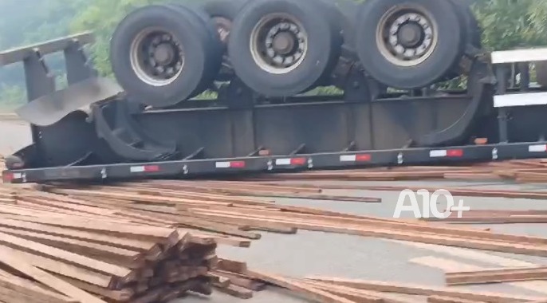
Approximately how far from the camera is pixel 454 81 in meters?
12.8

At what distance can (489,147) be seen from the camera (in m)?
11.6

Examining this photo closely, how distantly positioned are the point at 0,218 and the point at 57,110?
4418mm

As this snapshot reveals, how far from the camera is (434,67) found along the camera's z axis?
11.6m

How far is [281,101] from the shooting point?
12758 millimetres

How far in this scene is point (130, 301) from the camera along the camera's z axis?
21.8 feet

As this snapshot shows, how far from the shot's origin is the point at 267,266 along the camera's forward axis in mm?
8375

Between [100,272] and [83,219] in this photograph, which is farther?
[83,219]

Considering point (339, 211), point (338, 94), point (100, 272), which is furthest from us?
point (338, 94)

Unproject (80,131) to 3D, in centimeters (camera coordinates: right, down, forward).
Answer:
(-252, -27, 1326)

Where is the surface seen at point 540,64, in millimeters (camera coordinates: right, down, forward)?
(3016, -987, 11461)

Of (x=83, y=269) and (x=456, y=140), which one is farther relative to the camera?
(x=456, y=140)

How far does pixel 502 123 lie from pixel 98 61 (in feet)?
70.5

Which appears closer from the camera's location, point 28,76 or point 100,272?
point 100,272

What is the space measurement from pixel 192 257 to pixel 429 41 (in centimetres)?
555

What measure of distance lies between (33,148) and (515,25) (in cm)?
1154

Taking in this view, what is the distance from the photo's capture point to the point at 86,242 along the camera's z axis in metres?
7.13

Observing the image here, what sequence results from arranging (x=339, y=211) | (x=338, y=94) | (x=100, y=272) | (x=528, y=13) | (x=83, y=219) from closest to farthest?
(x=100, y=272) → (x=83, y=219) → (x=339, y=211) → (x=338, y=94) → (x=528, y=13)

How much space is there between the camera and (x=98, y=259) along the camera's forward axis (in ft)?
22.6

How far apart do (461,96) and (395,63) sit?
36.5 inches

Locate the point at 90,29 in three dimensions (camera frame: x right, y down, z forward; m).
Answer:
(-8.56, -5.72, 47.41)

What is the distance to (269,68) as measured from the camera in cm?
1218

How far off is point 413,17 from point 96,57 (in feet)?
72.0
